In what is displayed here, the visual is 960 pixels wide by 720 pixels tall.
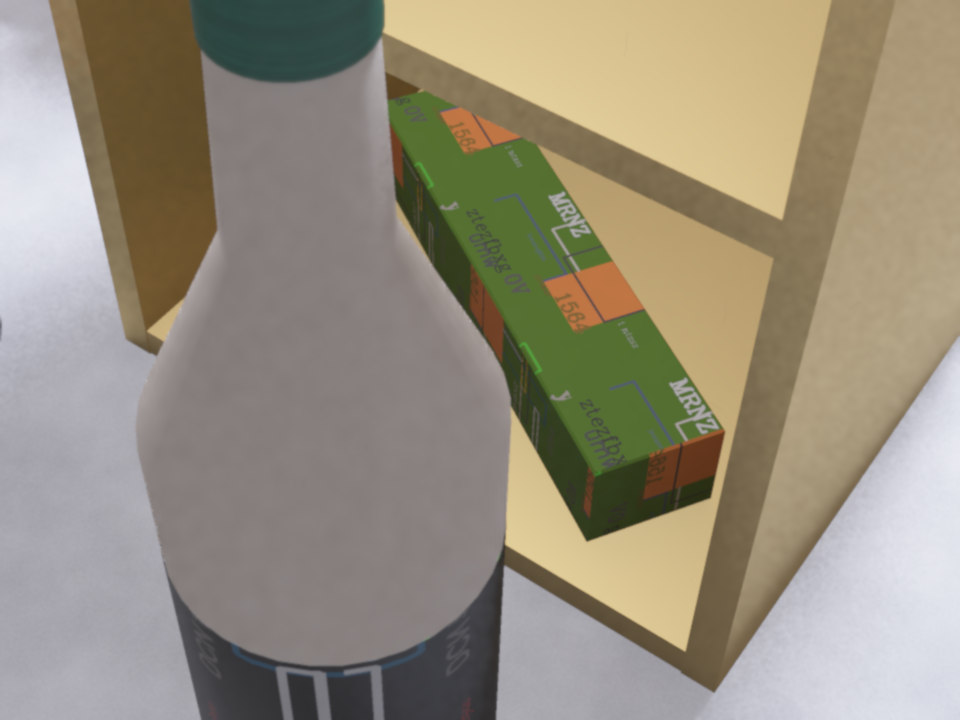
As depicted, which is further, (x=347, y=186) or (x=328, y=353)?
(x=328, y=353)

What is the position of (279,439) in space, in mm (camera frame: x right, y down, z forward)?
(-36, 14, 291)

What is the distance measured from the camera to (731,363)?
56.6 centimetres

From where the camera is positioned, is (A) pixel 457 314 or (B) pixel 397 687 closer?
(A) pixel 457 314

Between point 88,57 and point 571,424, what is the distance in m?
0.183

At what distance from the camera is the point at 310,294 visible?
278 millimetres

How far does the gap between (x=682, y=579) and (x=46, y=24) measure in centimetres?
38.3

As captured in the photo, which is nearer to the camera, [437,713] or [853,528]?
[437,713]

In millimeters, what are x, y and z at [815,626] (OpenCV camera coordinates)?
(106, 85, 512)

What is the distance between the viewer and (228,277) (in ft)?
0.930

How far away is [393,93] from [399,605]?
0.358 m

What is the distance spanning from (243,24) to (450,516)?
112 mm

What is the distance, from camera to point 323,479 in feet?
0.966

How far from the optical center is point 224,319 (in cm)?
28.7

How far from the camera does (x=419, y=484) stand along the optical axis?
302 millimetres

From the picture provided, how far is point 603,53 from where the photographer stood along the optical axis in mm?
387

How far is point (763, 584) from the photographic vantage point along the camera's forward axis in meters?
0.479
